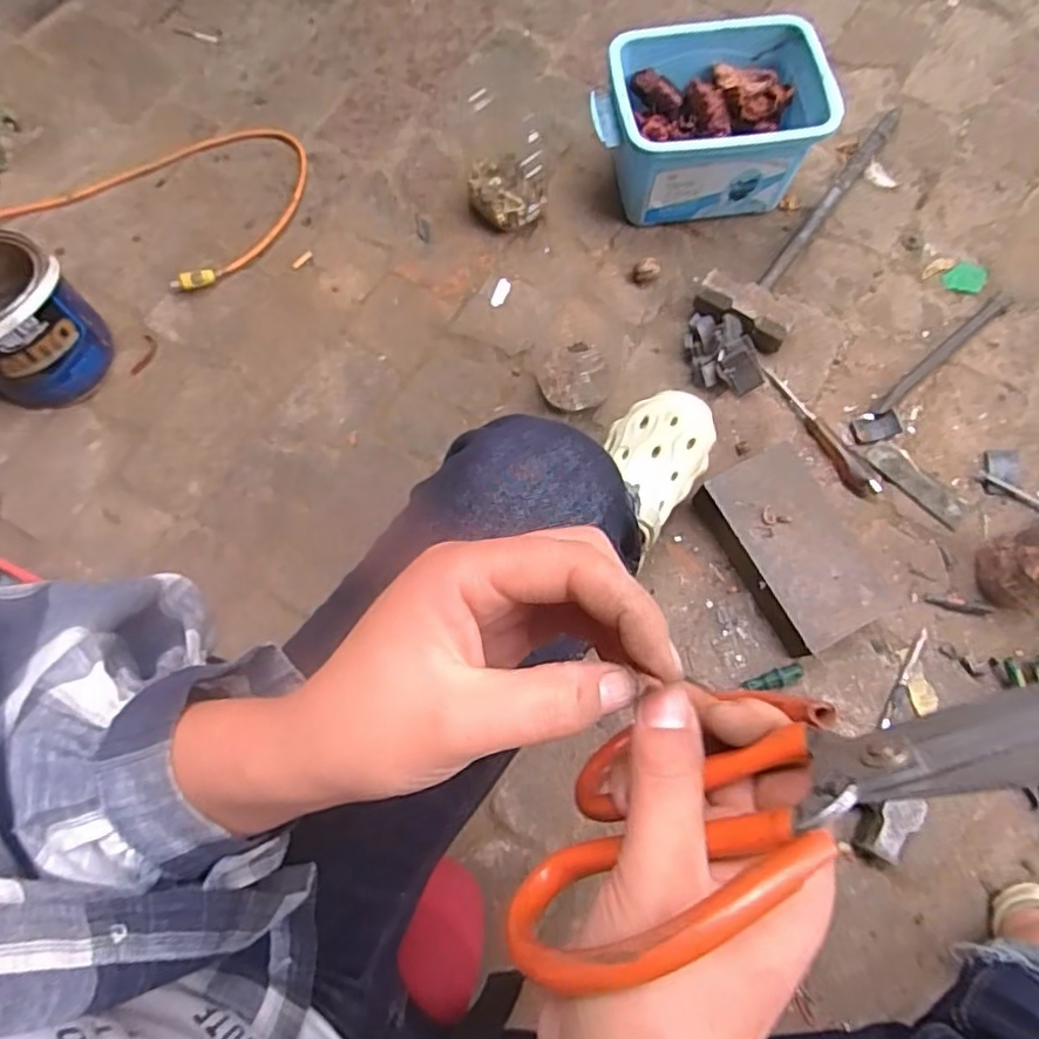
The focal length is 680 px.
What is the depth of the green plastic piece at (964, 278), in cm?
87.6
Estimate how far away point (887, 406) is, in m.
0.823
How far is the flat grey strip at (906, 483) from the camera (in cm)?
80.2
